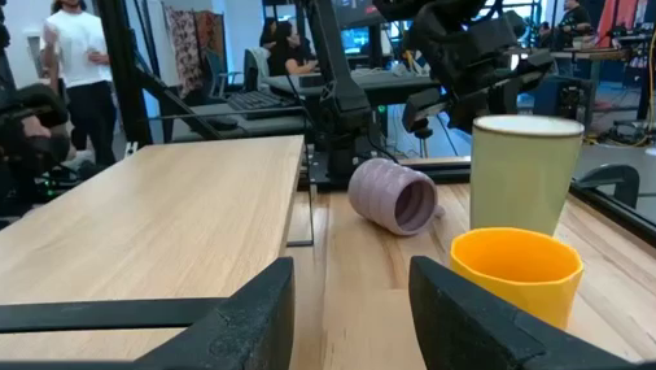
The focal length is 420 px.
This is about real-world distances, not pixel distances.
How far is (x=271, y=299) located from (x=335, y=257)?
0.456 metres

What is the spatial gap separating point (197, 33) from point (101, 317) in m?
5.147

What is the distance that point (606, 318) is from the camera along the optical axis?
390 millimetres

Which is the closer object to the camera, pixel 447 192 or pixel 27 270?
pixel 27 270

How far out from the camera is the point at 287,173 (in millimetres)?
355

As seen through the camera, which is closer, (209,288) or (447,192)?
(209,288)

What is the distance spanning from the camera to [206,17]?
15.941 ft

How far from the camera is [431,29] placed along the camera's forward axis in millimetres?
504

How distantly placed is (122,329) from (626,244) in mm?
575

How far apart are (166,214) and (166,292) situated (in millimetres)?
102

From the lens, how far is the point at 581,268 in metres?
0.290

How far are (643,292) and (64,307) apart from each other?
1.656ft

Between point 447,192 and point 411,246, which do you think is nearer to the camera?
point 411,246

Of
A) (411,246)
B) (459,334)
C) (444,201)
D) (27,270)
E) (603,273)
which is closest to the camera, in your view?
(459,334)

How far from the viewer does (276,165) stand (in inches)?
14.93

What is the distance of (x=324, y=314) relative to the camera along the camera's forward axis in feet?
1.373

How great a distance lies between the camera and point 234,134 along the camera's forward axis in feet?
3.433

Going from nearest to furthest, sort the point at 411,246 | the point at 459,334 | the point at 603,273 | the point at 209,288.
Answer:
the point at 459,334 < the point at 209,288 < the point at 603,273 < the point at 411,246

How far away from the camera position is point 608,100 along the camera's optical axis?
16.224ft

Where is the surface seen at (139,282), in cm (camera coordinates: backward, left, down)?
(-20.0, 9.2, 4.7)

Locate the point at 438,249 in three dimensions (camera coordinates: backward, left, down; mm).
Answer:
(-535, -140, 83)

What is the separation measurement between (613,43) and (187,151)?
16.885 feet

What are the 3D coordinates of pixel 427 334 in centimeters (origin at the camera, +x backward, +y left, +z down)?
(-9.1, -2.2, 3.2)
